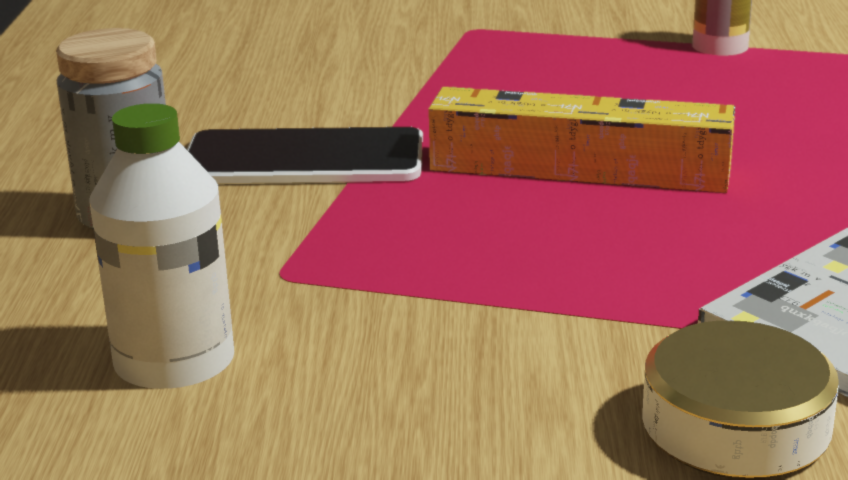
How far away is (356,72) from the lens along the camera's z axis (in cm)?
108.9

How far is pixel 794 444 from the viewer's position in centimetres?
61.9

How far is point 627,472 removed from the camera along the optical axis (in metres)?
0.64

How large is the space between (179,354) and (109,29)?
242mm

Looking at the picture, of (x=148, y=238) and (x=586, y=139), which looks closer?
(x=148, y=238)

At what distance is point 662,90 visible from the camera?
103.8 centimetres

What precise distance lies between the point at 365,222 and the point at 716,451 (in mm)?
305

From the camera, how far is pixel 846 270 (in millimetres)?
768

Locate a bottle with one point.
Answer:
[161,255]

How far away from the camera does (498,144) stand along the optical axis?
90.4 centimetres

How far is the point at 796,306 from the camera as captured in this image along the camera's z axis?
0.73 meters

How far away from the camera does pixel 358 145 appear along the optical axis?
942mm

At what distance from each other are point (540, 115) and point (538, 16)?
1.069 ft

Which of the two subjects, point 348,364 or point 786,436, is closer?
point 786,436

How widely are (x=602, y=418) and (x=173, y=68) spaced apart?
1.826 feet

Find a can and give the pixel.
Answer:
(739, 399)

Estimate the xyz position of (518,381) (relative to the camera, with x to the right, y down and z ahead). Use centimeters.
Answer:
(4.6, 6.9, 70.3)

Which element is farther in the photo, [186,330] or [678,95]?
[678,95]

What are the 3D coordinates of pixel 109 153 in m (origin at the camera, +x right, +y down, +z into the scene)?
(-0.179, -0.049, 0.824)
